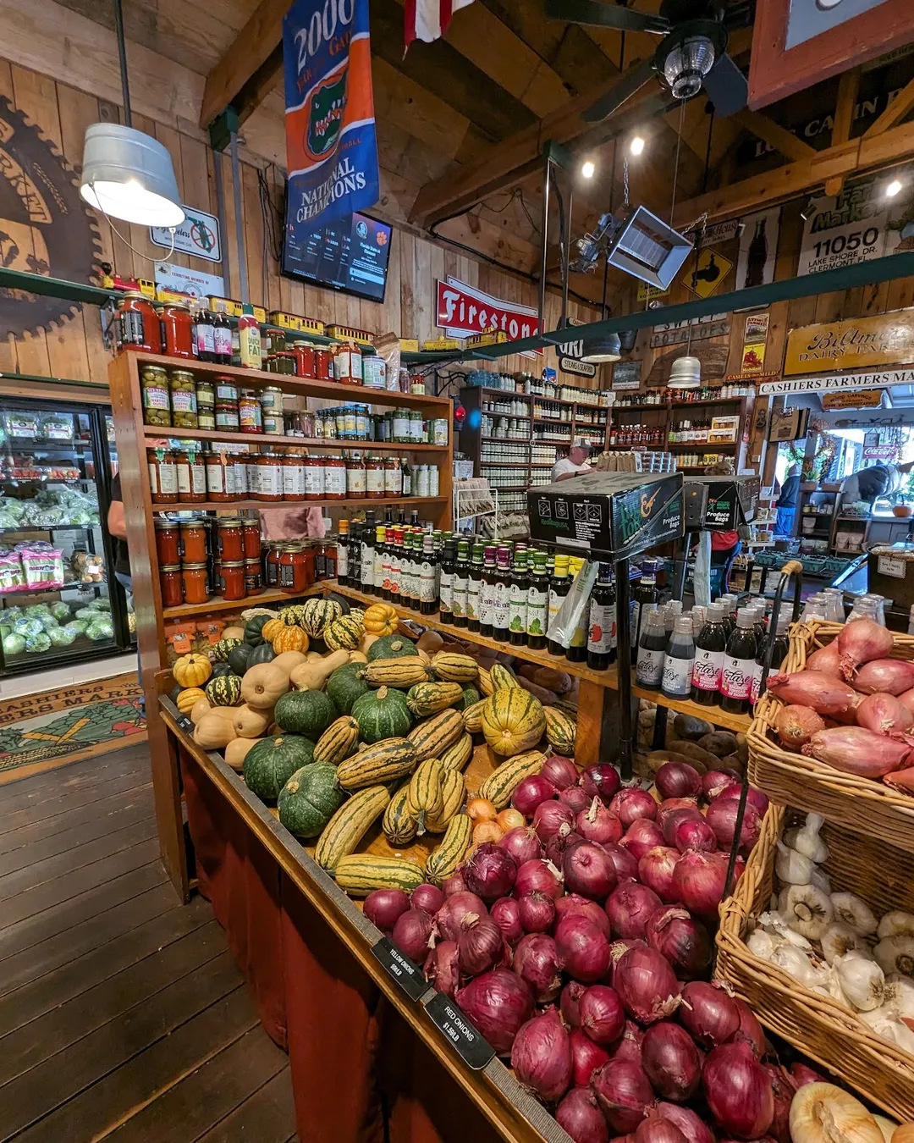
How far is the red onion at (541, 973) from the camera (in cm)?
85.8
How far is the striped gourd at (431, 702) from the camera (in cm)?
157.9
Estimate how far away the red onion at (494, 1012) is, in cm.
81.7
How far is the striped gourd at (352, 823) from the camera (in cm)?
122.9
